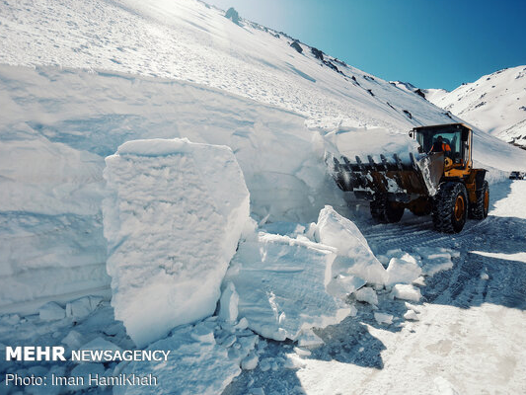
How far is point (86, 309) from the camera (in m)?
2.35
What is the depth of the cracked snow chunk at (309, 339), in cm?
225.8
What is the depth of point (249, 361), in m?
1.95
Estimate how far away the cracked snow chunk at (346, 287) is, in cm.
292.2
